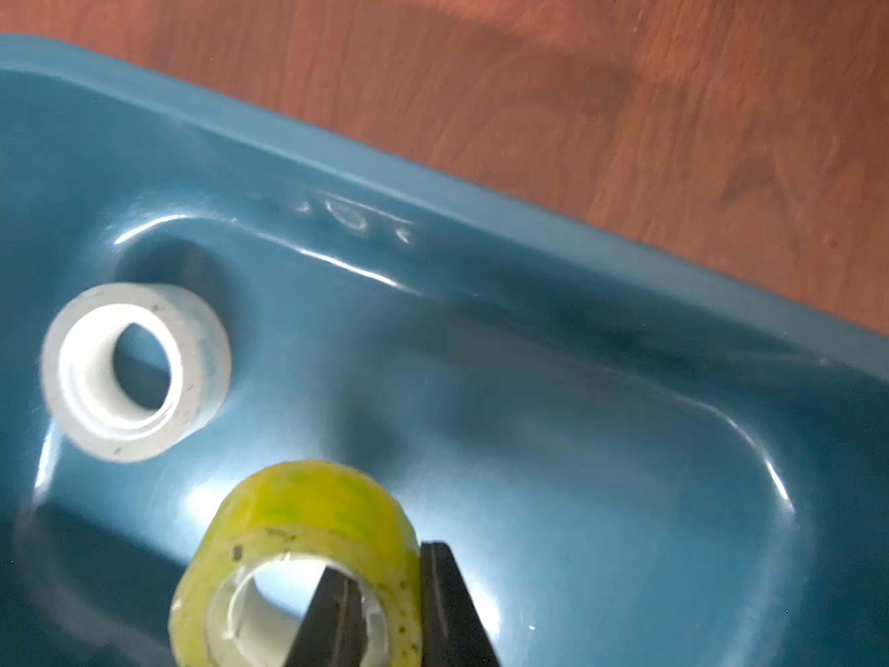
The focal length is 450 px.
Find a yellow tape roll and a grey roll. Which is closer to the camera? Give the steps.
Yellow tape roll: at (314, 507), depth ≈ 8.3 cm
Grey roll: at (88, 382), depth ≈ 13.0 cm
Comparison: 8.3 < 13.0
Closer: yellow tape roll
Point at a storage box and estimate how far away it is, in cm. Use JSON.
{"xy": [572, 452], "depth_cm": 13.0}
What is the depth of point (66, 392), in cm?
12.7
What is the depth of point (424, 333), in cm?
13.1
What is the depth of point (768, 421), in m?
0.120
